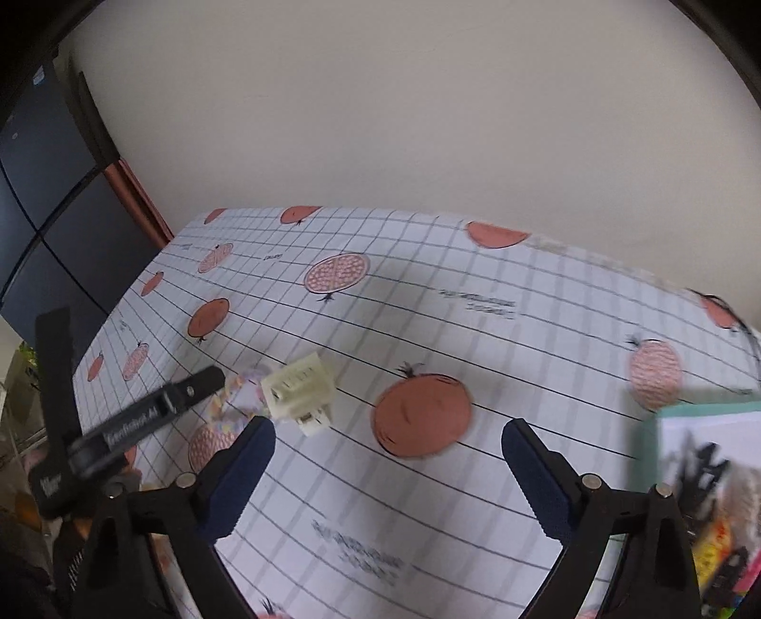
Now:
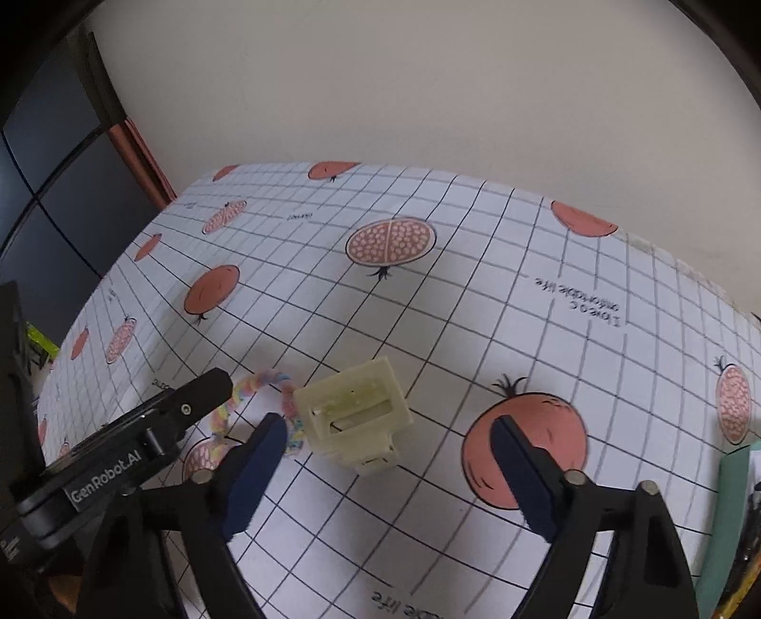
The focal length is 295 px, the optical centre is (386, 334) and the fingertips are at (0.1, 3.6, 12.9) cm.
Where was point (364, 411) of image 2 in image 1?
[305, 391]
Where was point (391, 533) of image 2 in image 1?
[326, 476]
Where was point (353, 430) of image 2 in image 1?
[298, 404]
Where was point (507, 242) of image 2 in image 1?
[422, 263]
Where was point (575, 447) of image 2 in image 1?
[461, 413]
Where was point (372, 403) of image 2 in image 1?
[309, 386]
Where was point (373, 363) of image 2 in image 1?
[307, 357]
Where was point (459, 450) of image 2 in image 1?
[371, 416]
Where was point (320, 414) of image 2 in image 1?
[276, 391]
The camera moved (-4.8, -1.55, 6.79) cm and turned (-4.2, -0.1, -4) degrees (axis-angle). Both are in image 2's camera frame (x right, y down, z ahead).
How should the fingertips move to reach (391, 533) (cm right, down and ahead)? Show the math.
Same point in image 1: (326, 476)
Lens distortion: too large to triangulate
Estimated depth ≈ 11.4 cm
Right of the camera ≈ 0.2 cm
Down from the camera ≈ 9.2 cm
Offset = (right, down, depth) - fingertips = (0.2, 9.2, 11.4) - (0.1, 3.6, 12.9) = (0.1, 5.6, -1.5) cm
Between the fingers? no
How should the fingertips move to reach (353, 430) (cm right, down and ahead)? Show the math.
Same point in image 1: (298, 404)
Lens distortion: too large to triangulate
Estimated depth ≈ 12.2 cm
Right of the camera ≈ -1.4 cm
Down from the camera ≈ 4.2 cm
Offset = (right, down, depth) - fingertips = (-1.4, 4.2, 12.2) - (0.1, 3.6, 12.9) = (-1.5, 0.6, -0.7) cm
Between the fingers? yes
